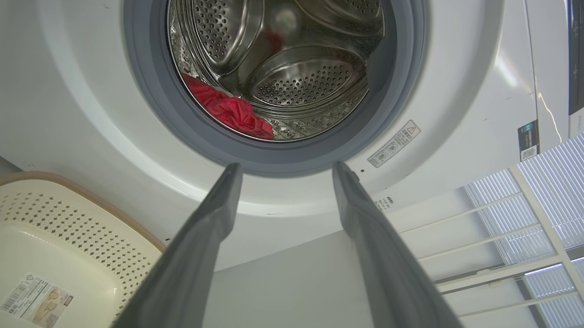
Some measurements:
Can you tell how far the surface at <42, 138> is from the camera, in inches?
About 13.0in from the camera.

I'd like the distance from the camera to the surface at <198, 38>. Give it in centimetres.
60.6cm from the camera.

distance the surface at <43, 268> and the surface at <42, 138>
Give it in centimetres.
Around 22.5cm.

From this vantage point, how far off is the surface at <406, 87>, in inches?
The depth is 10.8in.

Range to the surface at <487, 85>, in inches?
I'd estimate 10.0in.

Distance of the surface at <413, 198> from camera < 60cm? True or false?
true

